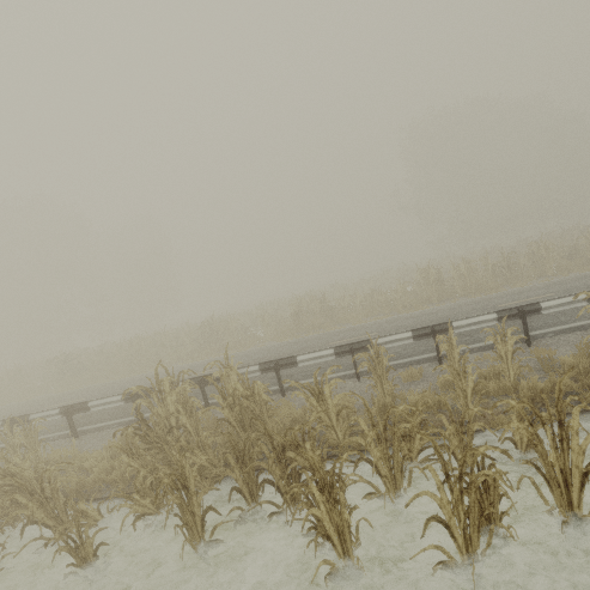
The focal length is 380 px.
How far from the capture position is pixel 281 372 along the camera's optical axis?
11.4 metres

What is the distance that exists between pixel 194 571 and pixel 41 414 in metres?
8.31

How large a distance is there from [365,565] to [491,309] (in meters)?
9.96

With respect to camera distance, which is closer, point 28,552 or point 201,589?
point 201,589

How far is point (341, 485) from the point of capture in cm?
421

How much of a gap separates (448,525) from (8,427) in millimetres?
9886

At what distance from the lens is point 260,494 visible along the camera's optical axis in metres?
6.33

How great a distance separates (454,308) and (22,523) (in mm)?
13793

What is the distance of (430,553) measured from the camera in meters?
4.48

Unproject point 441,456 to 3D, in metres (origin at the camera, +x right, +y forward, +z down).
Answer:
(1.44, 3.61, 1.60)

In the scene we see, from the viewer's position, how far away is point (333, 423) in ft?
18.3

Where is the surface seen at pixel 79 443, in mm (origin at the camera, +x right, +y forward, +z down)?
(-5739, 10448, 4025)

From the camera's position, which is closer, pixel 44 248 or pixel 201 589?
pixel 201 589

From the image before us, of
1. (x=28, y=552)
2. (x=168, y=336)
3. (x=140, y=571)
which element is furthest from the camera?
(x=168, y=336)

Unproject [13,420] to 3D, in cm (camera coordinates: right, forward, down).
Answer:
(-808, 1140, 368)

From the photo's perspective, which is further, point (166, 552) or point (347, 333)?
point (347, 333)

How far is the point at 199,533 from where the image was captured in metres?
5.11

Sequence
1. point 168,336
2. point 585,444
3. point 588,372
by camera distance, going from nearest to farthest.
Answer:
point 585,444 < point 588,372 < point 168,336

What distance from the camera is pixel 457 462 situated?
514 cm
